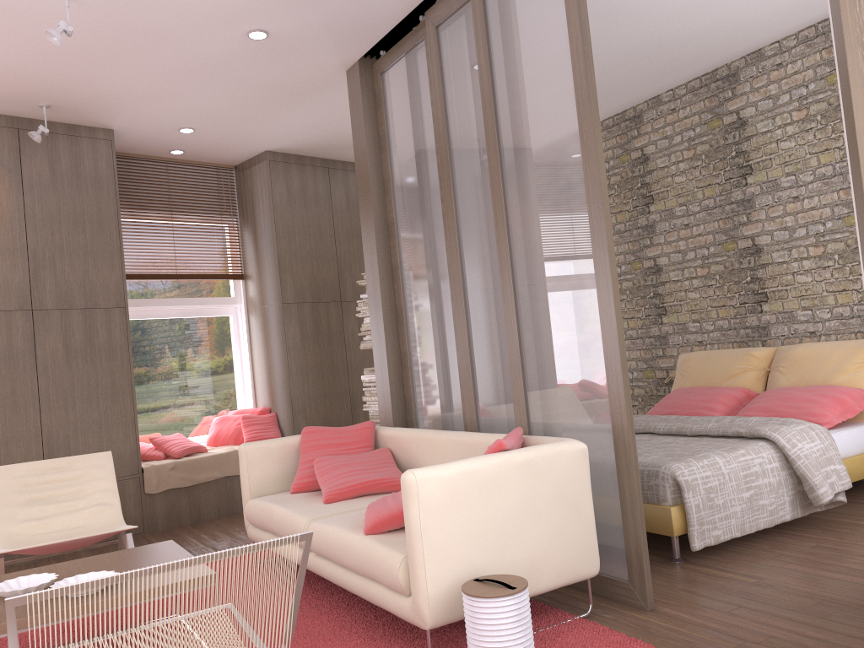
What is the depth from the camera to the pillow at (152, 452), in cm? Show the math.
Opposite edges: (140, 456), (166, 456)
True span across the line of sight ≈ 22.1 cm
Apparent span = 166 - 140 = 26 px
Focal length ≈ 750 px
Distance = focal length × true span / apparent span = 750 × 22.1 / 26 = 637.5 cm
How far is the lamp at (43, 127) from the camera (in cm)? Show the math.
Opposite edges: (49, 104), (34, 141)
True span across the line of sight ≈ 28.6 cm
Apparent span = √((49 - 34)² + (141 - 104)²) = 40 px
Distance = focal length × true span / apparent span = 750 × 28.6 / 40 = 536.2 cm
